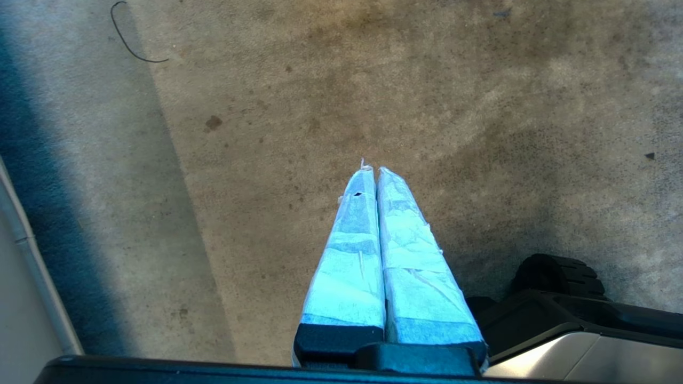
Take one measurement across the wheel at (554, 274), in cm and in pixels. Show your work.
Real size ≈ 11.2 cm
Edges: (517, 272), (597, 278)
Size in the image = √((597 - 517)² + (278 - 272)²) = 80 px
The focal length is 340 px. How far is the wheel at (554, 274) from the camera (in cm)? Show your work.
Depth = focal length × real size / size in the image = 340 × 11.2 / 80 = 47.6 cm
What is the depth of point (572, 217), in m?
0.546
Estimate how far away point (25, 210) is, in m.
0.552
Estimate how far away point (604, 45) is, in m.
0.487
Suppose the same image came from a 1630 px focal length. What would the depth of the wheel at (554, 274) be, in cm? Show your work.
Depth = focal length × real size / size in the image = 1630 × 11.2 / 80 = 228.2 cm
